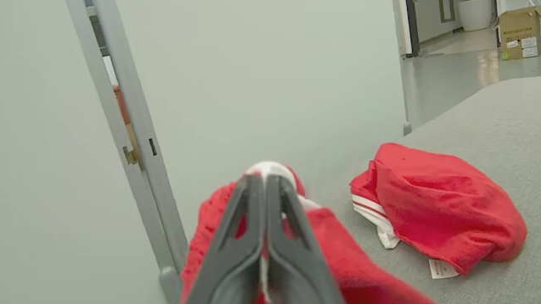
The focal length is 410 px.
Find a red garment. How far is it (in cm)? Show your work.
Pixel: (450, 211)
Edge pixels: (371, 161), (517, 254)
Span in the image = sqrt((517 - 371)^2 + (254 - 161)^2) = 173 px
Physical span ≈ 19.8 cm
Depth = focal length * physical span / span in the image = 410 * 19.8 / 173 = 46.9 cm
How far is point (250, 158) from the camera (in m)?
0.958
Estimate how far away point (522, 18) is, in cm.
323.0
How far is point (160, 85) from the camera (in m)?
0.802
